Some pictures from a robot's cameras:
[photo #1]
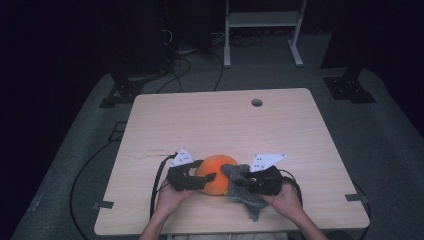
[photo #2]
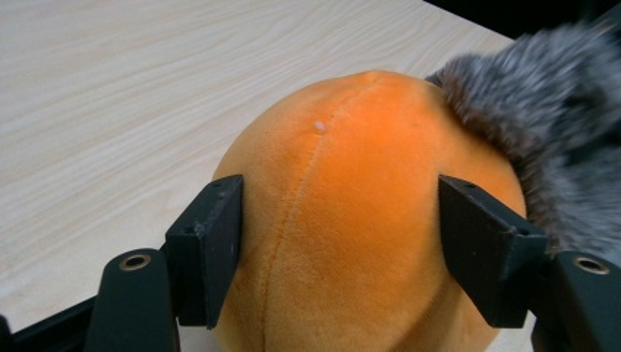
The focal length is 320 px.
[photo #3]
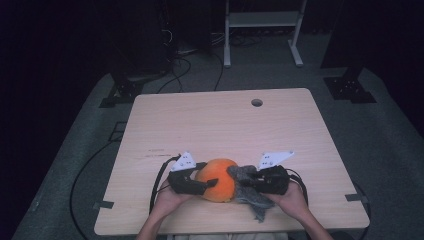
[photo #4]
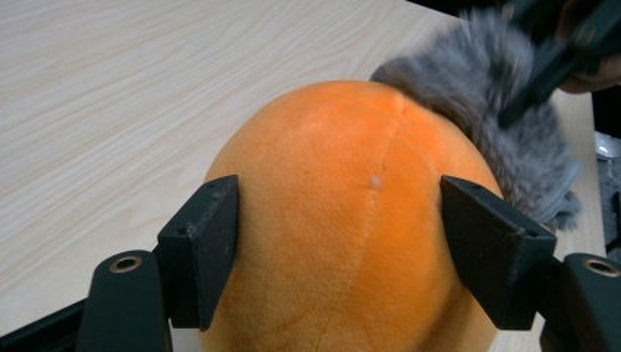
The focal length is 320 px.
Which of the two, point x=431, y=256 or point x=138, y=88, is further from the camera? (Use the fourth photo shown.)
point x=138, y=88

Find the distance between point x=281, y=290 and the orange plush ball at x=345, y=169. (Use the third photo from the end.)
3 cm

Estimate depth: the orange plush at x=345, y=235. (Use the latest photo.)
8 cm

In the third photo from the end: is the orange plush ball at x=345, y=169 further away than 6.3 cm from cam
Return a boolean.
true

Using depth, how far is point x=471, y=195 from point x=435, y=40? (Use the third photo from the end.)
36 cm

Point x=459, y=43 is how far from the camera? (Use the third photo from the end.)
39 cm

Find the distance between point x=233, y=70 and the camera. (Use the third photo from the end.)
27 cm

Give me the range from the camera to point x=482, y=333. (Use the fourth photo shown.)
9 cm

